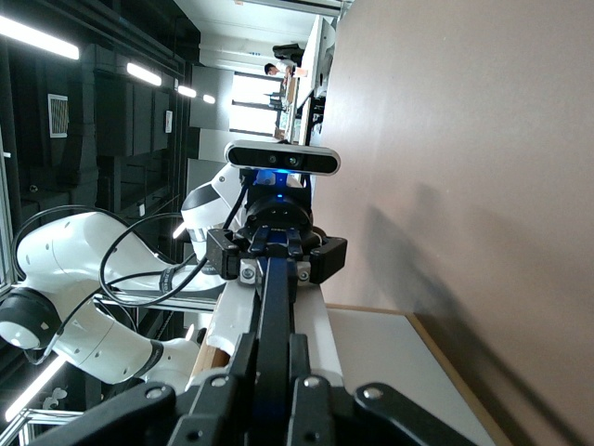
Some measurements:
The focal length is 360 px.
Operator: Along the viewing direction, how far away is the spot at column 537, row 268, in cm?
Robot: 22.3 cm
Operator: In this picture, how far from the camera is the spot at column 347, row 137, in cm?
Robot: 86.9 cm
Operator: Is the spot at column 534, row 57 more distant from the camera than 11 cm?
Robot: Yep
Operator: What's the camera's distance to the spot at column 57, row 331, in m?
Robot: 0.618 m
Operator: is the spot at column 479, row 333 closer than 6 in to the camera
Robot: Nope
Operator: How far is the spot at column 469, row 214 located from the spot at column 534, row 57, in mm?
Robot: 124 mm
